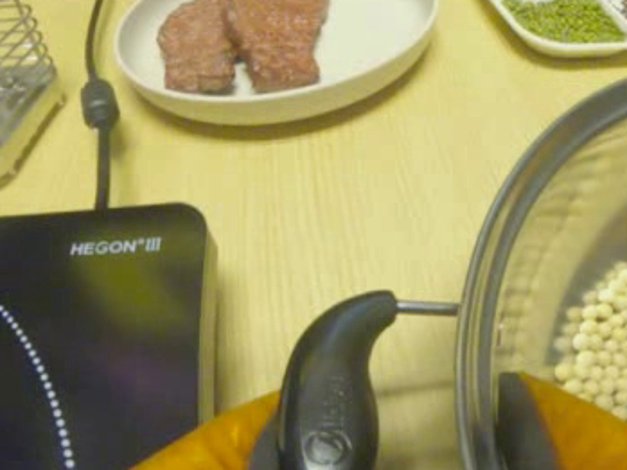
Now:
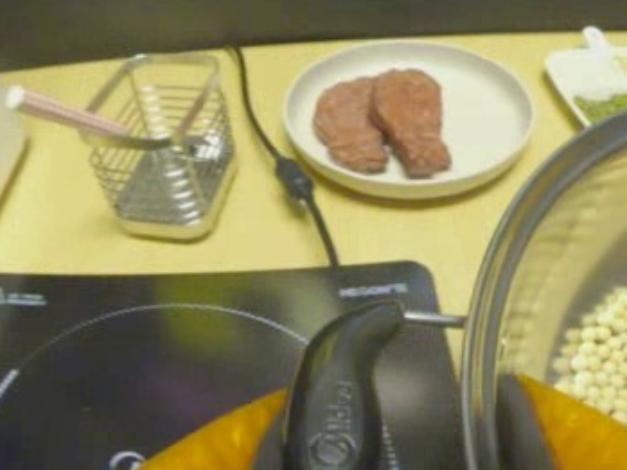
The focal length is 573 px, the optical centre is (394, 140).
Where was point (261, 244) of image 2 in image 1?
[64, 184]
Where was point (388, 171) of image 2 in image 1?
[235, 90]
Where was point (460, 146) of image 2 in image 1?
[334, 56]
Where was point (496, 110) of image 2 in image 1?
[392, 11]
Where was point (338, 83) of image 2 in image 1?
out of view
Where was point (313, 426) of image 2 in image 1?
on the gripper
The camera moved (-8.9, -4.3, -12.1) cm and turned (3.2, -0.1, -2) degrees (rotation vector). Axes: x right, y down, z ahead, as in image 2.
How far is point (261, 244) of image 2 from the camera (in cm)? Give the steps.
In image 1: (64, 184)
Lens distortion: too large to triangulate
Estimated depth ≈ 39.5 cm
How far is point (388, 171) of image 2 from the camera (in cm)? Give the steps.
In image 1: (235, 90)
Lens distortion: too large to triangulate
Estimated depth ≈ 45.4 cm
